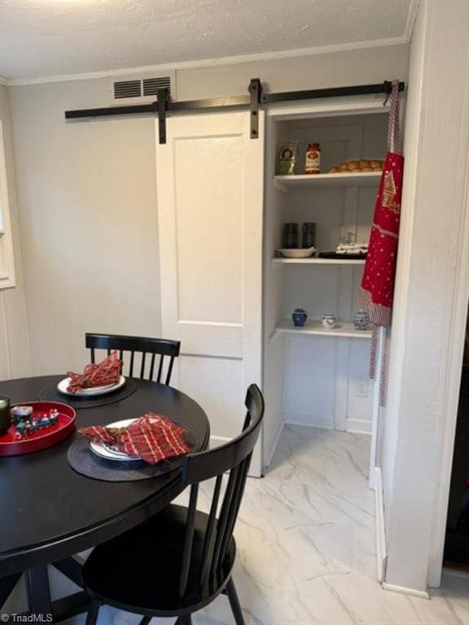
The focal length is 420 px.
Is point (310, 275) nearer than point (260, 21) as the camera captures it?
No

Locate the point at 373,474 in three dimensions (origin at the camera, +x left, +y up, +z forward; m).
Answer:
(-0.80, -0.94, 2.46)

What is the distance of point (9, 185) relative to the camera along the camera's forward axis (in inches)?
110

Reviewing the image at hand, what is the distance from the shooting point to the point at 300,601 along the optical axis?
1.71m

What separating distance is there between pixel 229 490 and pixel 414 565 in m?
1.06

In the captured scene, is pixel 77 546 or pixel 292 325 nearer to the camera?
pixel 77 546

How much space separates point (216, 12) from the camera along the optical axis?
1.87 meters

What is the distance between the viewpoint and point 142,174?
2588 mm

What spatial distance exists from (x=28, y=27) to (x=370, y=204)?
216 cm

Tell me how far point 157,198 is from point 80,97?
0.81m

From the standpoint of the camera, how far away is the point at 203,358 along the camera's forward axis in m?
2.61

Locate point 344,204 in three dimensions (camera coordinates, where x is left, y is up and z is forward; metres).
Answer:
(-0.75, 0.74, 2.89)

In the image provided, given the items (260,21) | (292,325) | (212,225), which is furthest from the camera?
(292,325)

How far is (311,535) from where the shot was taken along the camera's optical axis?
210 centimetres

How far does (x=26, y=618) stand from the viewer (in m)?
1.42

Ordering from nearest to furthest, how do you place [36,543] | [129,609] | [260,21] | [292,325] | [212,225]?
[36,543], [129,609], [260,21], [212,225], [292,325]

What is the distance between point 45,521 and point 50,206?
2269 mm

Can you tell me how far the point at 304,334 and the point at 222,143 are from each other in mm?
1463

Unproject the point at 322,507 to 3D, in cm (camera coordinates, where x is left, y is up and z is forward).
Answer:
(-48, -106, 230)

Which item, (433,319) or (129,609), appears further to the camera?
(433,319)

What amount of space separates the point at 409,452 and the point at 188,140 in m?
1.94

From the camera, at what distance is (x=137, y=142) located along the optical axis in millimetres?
2561

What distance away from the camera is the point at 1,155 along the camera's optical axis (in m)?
2.71
